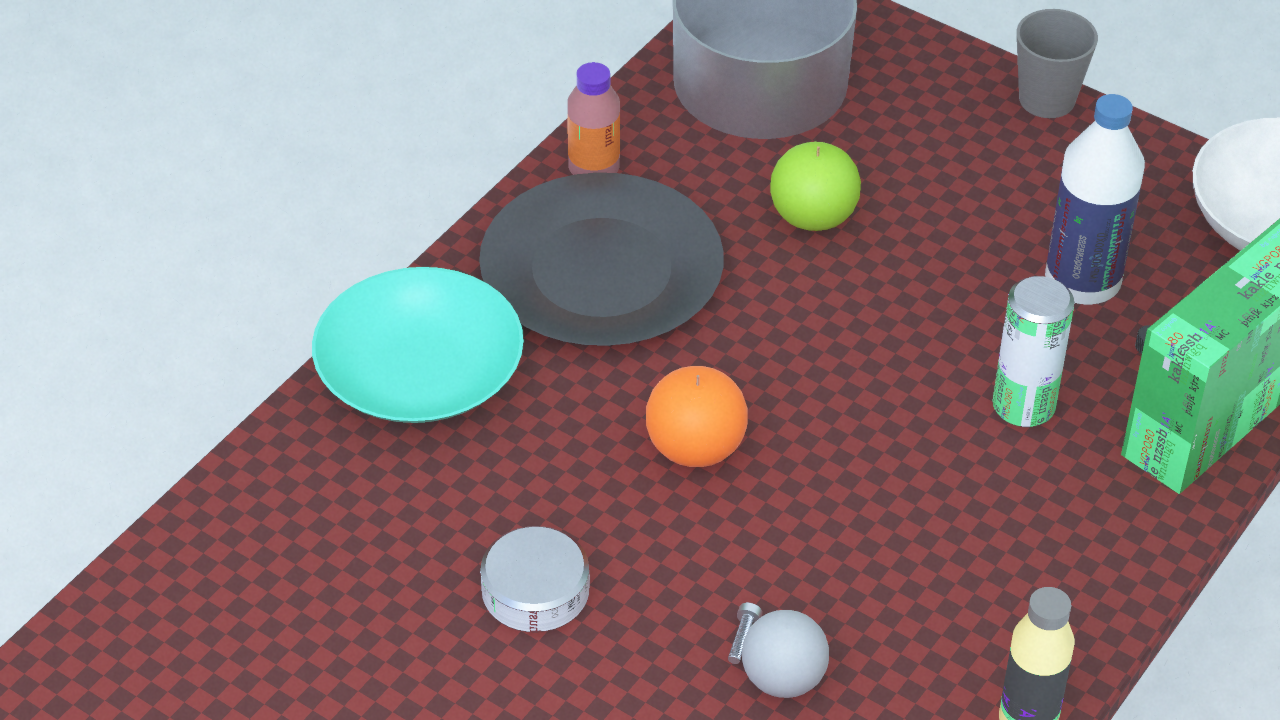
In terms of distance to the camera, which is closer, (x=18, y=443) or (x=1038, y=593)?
(x=1038, y=593)

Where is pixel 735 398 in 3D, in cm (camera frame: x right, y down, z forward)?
(7.8, 3.1, 220.5)

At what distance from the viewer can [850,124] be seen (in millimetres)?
2528

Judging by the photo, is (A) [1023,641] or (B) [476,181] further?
(B) [476,181]

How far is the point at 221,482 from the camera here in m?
2.227

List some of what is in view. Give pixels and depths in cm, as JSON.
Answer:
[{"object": "plate", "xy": [602, 258], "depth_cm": 240.1}, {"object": "bowl", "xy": [417, 344], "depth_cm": 232.8}]

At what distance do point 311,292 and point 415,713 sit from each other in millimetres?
1487

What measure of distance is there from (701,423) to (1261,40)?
192.1cm

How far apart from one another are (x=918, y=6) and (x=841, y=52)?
4.732 feet

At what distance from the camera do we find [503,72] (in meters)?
3.787

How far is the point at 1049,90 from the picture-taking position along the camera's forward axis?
2.504m

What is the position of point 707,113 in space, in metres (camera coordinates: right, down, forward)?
(0.062, -0.228, 2.515)

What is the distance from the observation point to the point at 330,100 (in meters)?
3.745

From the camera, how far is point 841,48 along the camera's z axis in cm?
247.7

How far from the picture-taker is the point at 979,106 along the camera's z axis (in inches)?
100.26

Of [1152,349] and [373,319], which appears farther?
[373,319]

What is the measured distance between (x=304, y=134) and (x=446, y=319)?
1412 millimetres

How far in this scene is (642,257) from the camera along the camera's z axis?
2402 millimetres
